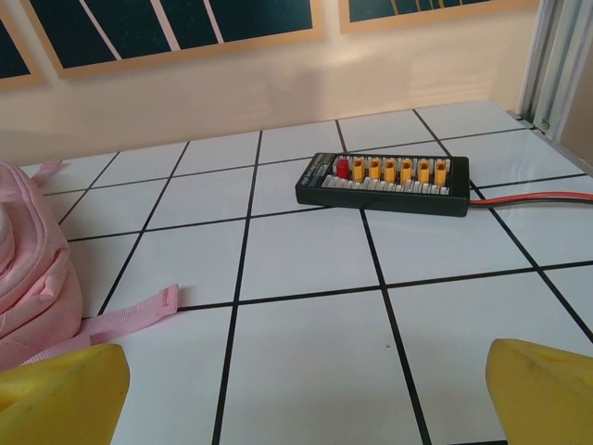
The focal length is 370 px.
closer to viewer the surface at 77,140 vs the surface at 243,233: the surface at 243,233
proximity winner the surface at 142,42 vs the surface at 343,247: the surface at 343,247
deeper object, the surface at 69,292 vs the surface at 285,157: the surface at 285,157
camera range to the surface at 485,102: 18.1 inches
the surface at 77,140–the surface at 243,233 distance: 13.3 inches
